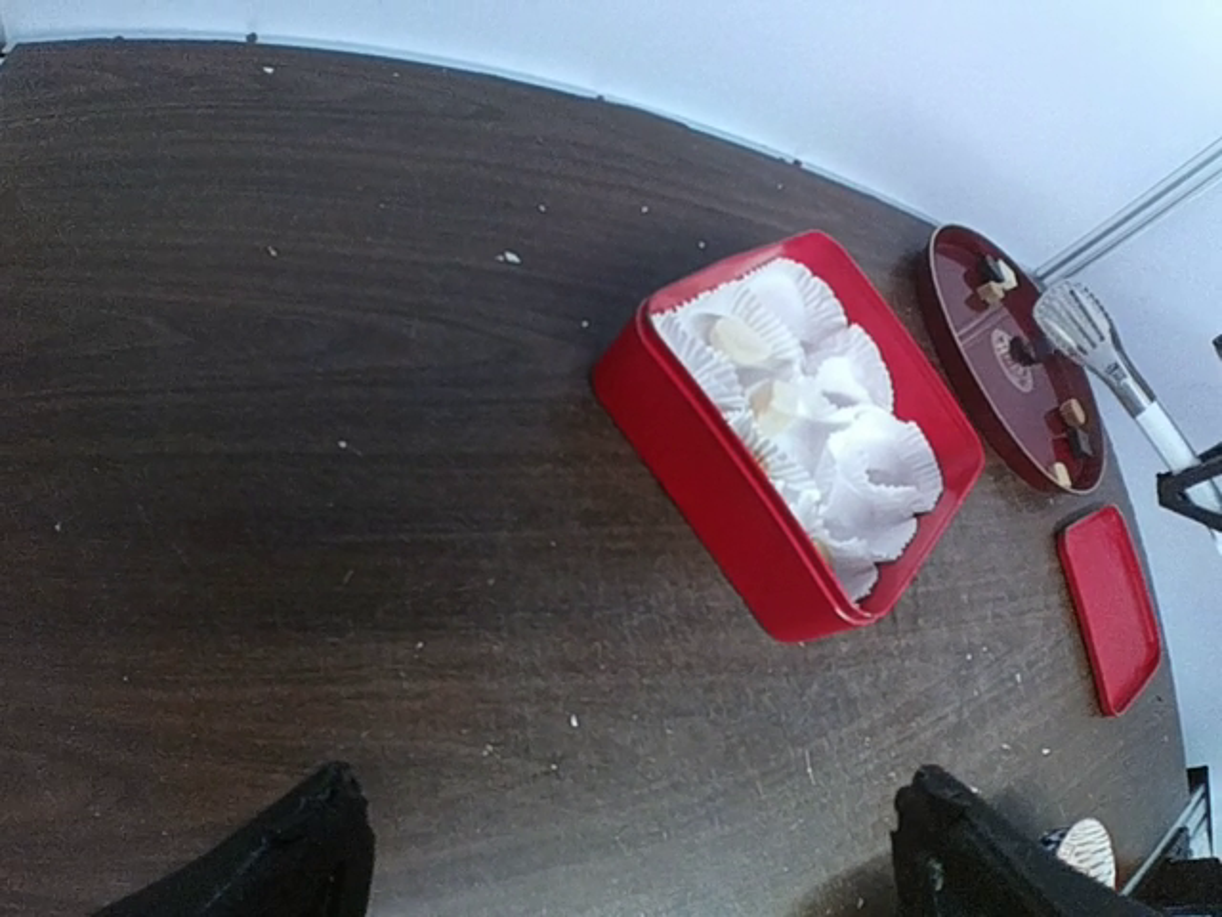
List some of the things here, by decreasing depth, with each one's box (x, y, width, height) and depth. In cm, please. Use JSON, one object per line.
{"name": "dark red oval tray", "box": [918, 225, 188, 268], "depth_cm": 53.1}
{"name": "small red tray", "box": [1058, 506, 103, 210], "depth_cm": 52.1}
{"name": "white paper cupcake liner", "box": [804, 325, 90, 86], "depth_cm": 39.0}
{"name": "white paper cupcake liner", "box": [745, 258, 103, 90], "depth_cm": 38.8}
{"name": "white paper cupcake liner", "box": [815, 407, 128, 105], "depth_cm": 37.7}
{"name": "metal tongs", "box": [1033, 281, 189, 273], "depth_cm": 37.5}
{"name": "white paper cupcake liner", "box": [687, 281, 115, 90], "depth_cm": 35.8}
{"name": "white paper cupcake liner", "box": [815, 470, 100, 69], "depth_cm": 34.6}
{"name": "white paper cupcake liner", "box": [863, 518, 55, 44], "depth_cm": 34.0}
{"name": "white paper cupcake liner", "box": [653, 311, 94, 102], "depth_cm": 33.3}
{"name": "white paper cupcake liner", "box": [726, 411, 91, 84], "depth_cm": 33.0}
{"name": "red rectangular box", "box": [594, 233, 389, 409], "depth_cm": 29.0}

